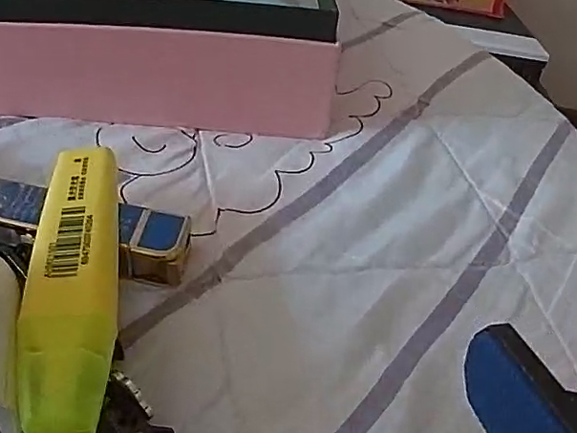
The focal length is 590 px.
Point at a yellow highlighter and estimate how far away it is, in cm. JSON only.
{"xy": [74, 288], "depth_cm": 14.9}
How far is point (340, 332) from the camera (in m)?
0.171
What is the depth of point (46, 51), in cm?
23.9
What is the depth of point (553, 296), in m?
0.182
